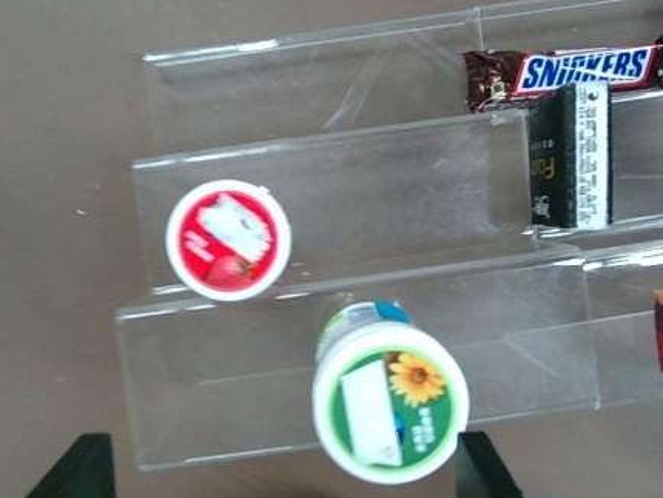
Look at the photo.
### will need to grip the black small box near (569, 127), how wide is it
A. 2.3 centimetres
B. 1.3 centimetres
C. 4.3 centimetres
C

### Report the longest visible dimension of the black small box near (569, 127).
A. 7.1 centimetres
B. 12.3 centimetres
A

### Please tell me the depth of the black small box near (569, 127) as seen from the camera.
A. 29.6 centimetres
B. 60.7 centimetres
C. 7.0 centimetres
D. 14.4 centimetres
A

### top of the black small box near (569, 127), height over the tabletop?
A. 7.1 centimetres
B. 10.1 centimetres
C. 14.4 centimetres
C

